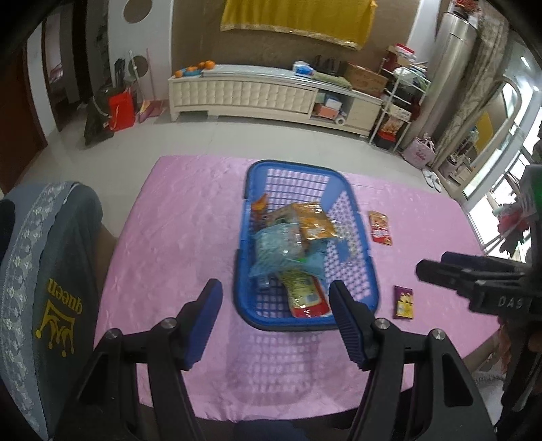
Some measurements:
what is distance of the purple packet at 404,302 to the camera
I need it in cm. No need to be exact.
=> About 35cm.
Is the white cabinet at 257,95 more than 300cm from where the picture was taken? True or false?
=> False.
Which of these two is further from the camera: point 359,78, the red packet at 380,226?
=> The farther one is point 359,78.
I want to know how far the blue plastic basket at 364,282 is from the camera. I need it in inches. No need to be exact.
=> The blue plastic basket at 364,282 sits about 10in away.
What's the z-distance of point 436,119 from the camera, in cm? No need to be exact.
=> Roughly 129cm.
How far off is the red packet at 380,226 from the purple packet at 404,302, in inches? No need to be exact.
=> Looks like 8in.
